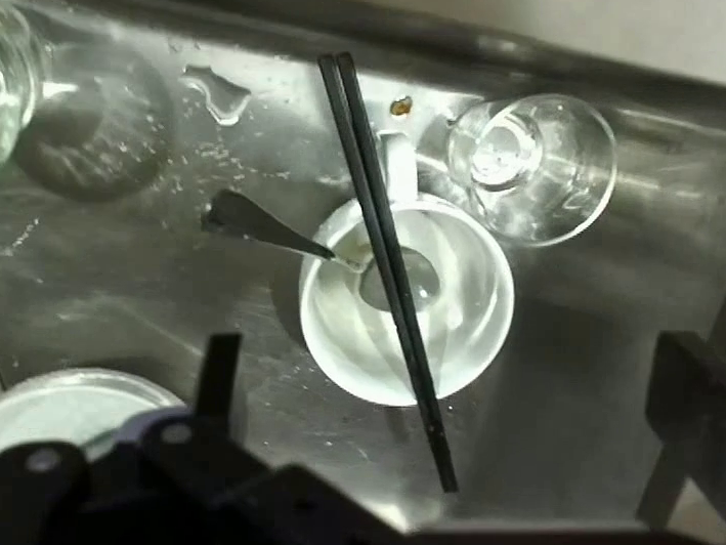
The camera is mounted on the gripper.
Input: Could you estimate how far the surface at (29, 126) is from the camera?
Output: 15.9 in
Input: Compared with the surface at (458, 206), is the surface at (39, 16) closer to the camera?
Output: yes
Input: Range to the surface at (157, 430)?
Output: 4.4 in
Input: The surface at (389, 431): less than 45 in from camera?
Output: yes
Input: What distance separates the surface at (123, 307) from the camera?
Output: 17.6 in
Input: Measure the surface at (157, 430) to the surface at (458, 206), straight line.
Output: 13.9 in
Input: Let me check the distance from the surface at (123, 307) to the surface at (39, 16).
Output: 6.6 in
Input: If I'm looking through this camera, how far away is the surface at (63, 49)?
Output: 15.5 in
